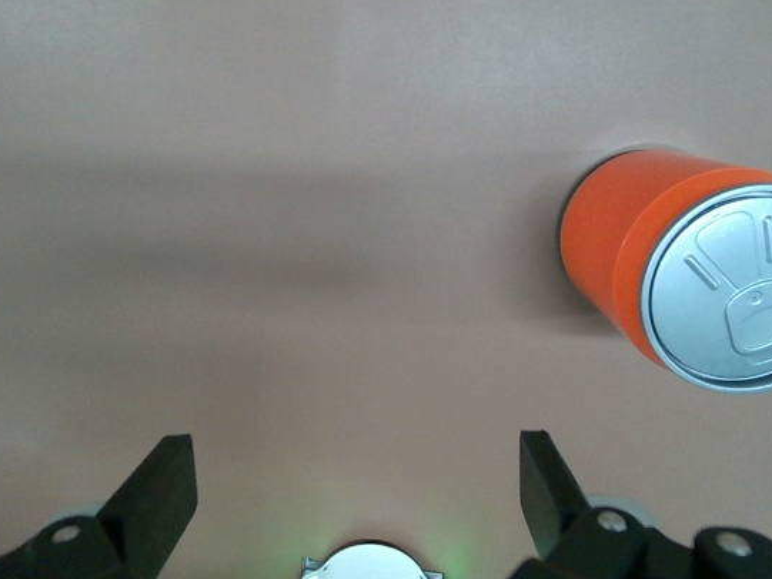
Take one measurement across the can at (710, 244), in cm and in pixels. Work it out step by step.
Real size ≈ 16.9 cm
Edge pixels: (682, 377), (728, 165)
Apparent size = √((728 − 682)² + (377 − 165)²) = 217 px
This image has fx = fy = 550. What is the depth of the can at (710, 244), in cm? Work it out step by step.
Depth = focal length × real size ÷ apparent size = 550 × 16.9 ÷ 217 = 42.8 cm
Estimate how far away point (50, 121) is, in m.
0.599
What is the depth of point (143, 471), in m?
0.132
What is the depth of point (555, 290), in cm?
62.8
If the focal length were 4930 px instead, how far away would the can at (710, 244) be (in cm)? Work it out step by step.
Depth = focal length × real size ÷ apparent size = 4930 × 16.9 ÷ 217 = 383.9 cm
